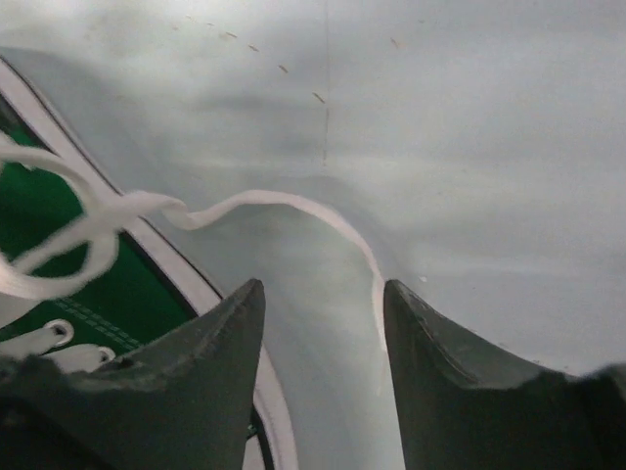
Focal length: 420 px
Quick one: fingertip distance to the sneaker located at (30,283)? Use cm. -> About 9.1 cm
